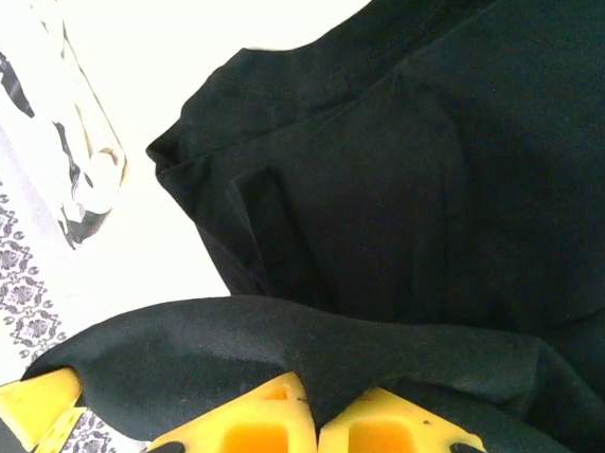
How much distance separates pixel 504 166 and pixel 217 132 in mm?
190

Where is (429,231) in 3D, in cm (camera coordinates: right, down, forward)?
(6.8, 0.3, 22.0)

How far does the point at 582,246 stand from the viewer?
0.579ft

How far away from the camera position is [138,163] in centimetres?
39.8

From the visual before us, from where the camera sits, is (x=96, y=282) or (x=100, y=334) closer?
(x=100, y=334)

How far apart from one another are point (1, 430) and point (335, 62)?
0.254 metres

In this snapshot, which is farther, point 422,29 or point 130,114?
point 130,114

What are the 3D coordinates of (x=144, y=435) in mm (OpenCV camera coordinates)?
(-82, 108, 214)

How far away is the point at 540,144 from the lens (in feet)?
0.582

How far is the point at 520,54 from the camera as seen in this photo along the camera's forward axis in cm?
17.3

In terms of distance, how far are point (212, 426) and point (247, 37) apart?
23.5 centimetres

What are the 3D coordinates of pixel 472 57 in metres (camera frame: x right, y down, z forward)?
(0.076, -0.075, 0.185)

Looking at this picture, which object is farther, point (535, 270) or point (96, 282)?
point (96, 282)

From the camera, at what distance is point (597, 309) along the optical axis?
0.177 meters

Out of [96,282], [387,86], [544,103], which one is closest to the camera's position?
[544,103]

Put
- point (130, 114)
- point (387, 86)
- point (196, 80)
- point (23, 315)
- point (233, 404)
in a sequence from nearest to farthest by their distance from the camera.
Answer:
point (233, 404)
point (387, 86)
point (196, 80)
point (130, 114)
point (23, 315)

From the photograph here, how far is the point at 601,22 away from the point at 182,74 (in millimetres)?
253

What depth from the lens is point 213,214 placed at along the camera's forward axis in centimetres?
31.9

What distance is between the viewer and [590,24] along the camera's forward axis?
15.5 centimetres

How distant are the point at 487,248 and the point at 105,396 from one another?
0.707ft

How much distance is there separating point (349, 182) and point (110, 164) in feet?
0.874

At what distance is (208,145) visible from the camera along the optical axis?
1.006 ft

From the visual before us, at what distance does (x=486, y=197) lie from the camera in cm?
20.0
